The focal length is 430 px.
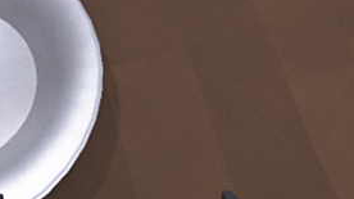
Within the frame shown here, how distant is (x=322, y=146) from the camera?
277 mm

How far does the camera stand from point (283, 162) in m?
0.267

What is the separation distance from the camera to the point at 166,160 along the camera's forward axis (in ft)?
0.818

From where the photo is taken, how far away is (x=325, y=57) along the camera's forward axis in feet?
0.977

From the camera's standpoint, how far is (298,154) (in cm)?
27.1

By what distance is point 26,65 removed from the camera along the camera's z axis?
0.789ft
